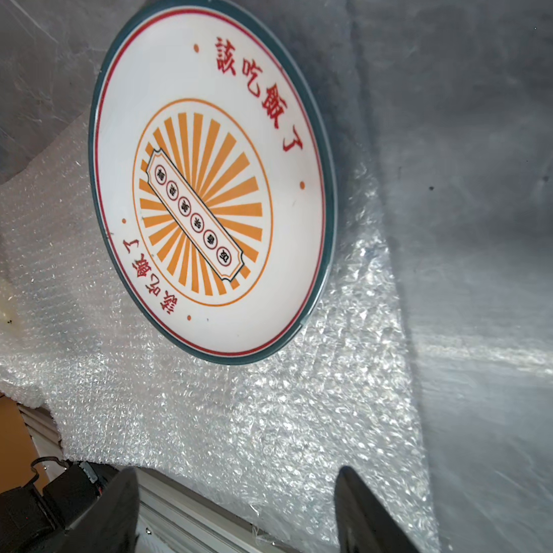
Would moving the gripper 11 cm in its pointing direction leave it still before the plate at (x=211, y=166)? yes
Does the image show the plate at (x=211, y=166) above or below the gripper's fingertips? above
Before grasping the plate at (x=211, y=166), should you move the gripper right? no
